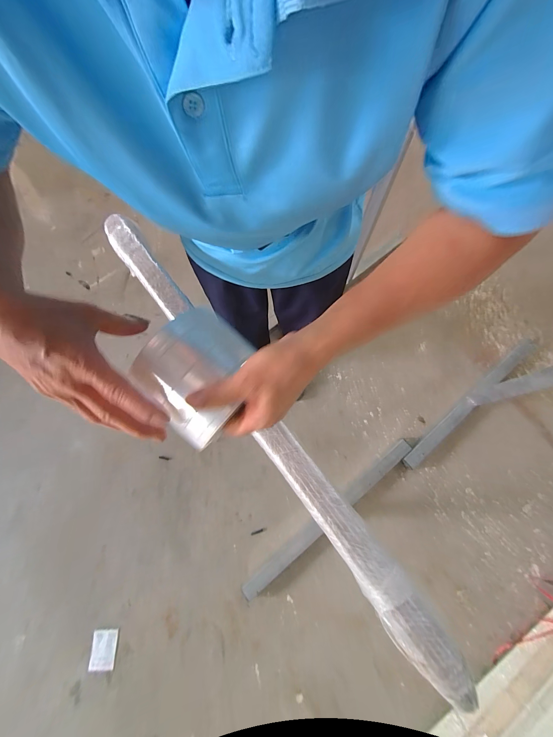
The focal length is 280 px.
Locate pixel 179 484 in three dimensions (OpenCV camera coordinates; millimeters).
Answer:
(-374, 447, 1072)

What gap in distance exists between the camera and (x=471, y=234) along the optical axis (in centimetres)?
21.8

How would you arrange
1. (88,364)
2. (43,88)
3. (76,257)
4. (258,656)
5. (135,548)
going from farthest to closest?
1. (76,257)
2. (135,548)
3. (258,656)
4. (88,364)
5. (43,88)

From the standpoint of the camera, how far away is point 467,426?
3.551 feet

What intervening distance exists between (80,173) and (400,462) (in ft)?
6.661

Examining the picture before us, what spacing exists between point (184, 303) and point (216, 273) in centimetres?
14.0

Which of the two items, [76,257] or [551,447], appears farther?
[76,257]

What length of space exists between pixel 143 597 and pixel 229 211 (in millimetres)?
1227

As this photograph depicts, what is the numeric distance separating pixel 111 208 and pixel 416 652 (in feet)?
6.381

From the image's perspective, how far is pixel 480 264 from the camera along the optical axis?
0.225m

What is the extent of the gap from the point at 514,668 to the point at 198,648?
91.3 cm

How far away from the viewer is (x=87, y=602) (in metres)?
0.926

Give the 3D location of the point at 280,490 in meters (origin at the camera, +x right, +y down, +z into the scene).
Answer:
(0.014, 0.459, 1.041)

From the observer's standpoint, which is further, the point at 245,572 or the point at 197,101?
the point at 245,572

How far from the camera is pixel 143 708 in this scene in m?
0.804

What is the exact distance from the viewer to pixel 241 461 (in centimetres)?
109.8

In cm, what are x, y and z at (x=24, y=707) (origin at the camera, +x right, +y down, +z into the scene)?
(-74.2, 100.0, 81.6)

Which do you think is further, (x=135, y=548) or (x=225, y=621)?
(x=135, y=548)

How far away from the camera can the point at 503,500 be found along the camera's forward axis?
99.1cm

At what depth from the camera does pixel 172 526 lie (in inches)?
40.20

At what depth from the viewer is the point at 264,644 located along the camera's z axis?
87.4 cm

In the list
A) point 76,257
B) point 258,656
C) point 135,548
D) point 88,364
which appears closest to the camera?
point 88,364

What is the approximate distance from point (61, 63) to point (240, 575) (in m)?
1.180
